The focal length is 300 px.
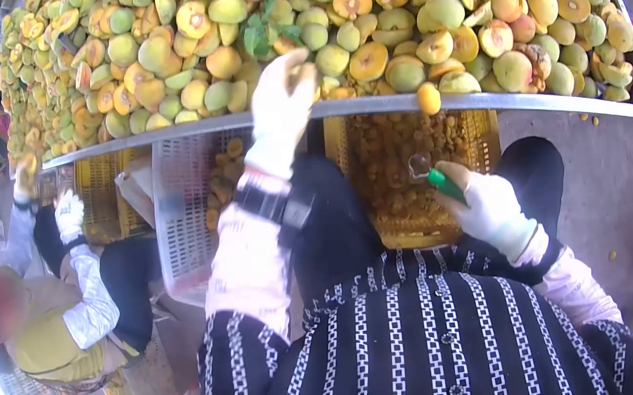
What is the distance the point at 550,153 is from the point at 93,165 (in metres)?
1.539

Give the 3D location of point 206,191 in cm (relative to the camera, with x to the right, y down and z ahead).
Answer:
(-36.6, -1.7, 94.0)

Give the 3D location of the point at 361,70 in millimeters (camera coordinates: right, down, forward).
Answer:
(66, -193, 416)

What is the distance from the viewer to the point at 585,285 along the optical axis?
9.25 inches

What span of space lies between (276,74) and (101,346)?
91.1 cm

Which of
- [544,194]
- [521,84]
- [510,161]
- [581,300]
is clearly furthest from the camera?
[510,161]

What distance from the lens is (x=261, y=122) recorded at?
34.6cm

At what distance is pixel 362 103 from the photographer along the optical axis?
0.392m

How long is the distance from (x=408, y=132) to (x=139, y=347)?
3.729 feet

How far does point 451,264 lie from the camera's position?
0.397 meters

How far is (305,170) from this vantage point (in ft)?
1.365

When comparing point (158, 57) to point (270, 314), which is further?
point (158, 57)

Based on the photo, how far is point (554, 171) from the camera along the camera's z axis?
38.1 cm

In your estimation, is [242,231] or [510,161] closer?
[242,231]

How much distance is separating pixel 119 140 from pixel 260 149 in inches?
17.58

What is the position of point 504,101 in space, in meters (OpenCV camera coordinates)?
(0.263, -0.136, 0.339)

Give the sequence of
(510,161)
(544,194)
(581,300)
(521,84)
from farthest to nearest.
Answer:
1. (510,161)
2. (544,194)
3. (521,84)
4. (581,300)

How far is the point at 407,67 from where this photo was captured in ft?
1.229

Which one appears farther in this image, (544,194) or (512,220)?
(544,194)

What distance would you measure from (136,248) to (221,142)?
17.98 inches

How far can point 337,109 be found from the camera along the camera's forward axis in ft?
1.307

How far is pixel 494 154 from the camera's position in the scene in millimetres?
516

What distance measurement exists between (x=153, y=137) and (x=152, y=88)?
0.106 m
